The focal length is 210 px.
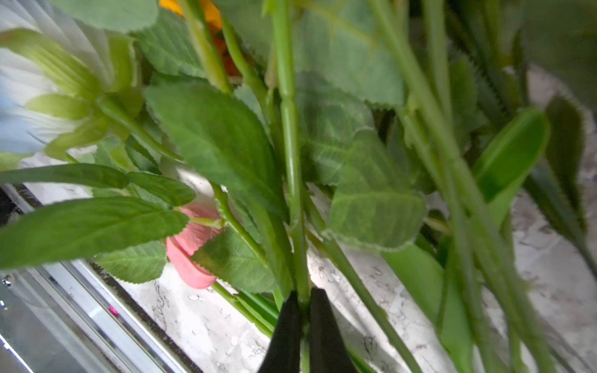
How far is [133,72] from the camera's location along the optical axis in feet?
0.342

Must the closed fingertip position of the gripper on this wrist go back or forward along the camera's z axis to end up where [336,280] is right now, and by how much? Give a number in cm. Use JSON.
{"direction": "forward", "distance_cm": 3.5}

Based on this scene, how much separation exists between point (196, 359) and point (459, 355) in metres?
0.185

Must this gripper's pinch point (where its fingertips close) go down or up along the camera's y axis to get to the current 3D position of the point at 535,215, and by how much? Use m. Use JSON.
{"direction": "up", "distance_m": 0.037}

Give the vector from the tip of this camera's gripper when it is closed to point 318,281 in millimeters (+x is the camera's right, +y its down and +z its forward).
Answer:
(11, 7, 38)

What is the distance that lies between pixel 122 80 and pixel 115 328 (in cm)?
19.7

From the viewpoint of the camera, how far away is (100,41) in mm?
90

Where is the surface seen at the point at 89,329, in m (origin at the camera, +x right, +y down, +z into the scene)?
(-0.191, 0.122, 0.189)

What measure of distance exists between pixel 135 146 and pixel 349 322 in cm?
16.8

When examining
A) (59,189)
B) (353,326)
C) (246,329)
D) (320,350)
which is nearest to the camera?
(320,350)

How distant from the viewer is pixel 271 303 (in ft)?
0.432

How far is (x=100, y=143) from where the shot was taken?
0.116 metres

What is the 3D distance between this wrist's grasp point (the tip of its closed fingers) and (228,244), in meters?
0.047

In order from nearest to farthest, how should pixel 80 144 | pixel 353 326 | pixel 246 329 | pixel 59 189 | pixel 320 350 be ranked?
pixel 320 350 < pixel 80 144 < pixel 353 326 < pixel 246 329 < pixel 59 189

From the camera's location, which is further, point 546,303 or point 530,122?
point 546,303

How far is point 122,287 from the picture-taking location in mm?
177

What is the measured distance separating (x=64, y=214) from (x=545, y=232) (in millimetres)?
194

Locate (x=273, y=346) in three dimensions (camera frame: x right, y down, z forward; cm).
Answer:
(-0.8, 4.6, 6.5)

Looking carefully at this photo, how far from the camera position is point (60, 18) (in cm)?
8.1

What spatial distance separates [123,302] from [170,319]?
0.153 feet

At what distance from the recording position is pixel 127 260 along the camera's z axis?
150mm

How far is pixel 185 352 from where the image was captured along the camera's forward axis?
0.564 ft

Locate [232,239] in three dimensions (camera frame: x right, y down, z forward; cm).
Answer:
(-3.6, 2.7, 11.1)

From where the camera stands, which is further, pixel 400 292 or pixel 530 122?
pixel 400 292

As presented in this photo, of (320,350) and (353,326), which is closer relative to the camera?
(320,350)

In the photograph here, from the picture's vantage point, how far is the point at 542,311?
10.7 cm

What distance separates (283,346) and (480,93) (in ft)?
0.358
